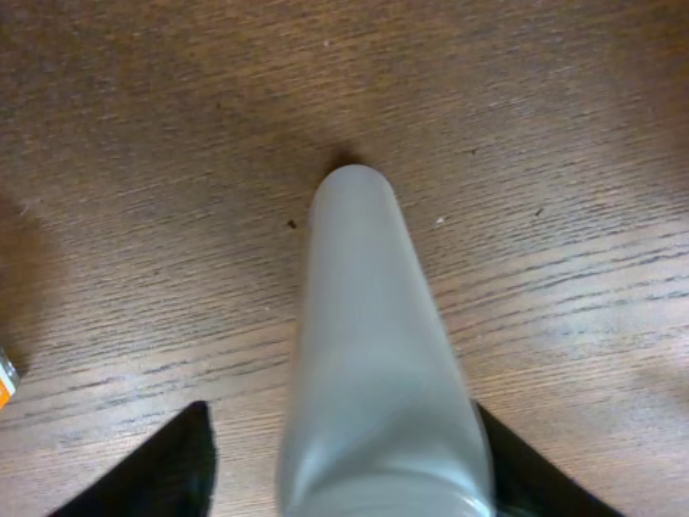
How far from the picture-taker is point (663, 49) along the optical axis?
130 mm

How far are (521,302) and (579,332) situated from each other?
0.027 meters

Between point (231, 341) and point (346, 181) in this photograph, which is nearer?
point (346, 181)

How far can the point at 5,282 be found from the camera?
0.518ft

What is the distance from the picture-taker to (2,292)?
160 mm

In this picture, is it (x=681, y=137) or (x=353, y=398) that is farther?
(x=681, y=137)

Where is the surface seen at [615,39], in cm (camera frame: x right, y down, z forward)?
(7.4, -6.0, 12.8)

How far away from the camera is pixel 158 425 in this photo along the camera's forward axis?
0.191 metres

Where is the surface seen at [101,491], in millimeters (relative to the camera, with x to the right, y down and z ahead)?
(-32, 30, 60)

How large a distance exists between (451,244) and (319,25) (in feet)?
0.256

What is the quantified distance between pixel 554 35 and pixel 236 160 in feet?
0.317

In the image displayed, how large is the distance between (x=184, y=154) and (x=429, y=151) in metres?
0.074

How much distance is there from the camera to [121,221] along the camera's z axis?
0.149m

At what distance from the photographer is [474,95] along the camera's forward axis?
134mm

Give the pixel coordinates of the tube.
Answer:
[371,331]

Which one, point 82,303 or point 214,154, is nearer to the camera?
point 214,154

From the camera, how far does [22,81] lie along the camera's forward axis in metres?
0.130

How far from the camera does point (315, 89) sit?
13.3 cm
